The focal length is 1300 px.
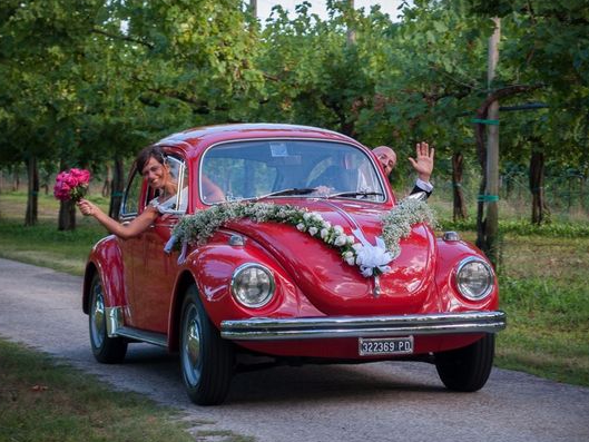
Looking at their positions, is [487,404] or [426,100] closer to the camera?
[487,404]

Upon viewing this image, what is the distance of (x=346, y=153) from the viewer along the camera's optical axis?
32.2 ft

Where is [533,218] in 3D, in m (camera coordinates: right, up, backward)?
(7.70, 0.07, -41.73)

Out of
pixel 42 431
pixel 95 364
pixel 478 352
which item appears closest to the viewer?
pixel 42 431

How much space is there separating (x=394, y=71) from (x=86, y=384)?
42.8ft

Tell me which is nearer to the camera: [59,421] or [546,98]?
[59,421]

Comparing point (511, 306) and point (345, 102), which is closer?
point (511, 306)

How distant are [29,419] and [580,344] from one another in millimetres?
6146

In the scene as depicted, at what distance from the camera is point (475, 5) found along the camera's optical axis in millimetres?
12178

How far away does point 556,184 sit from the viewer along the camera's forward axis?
175ft

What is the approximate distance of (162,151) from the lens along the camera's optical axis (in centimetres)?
1025

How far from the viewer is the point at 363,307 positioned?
26.6ft

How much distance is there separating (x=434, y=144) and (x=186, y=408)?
1375cm

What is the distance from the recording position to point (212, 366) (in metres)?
8.17

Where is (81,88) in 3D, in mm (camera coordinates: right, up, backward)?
(-4156, 2589, -25440)

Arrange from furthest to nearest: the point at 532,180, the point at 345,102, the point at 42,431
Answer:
the point at 532,180 → the point at 345,102 → the point at 42,431

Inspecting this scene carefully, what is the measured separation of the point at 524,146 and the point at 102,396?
107 ft

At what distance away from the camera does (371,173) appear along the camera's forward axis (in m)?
9.78

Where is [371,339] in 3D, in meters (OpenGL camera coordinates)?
(0.48, -0.74, -8.11)

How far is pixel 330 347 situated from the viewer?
8.07 meters

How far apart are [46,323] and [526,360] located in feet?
17.8

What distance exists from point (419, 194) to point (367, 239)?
188 centimetres

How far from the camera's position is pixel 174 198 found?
9672 mm
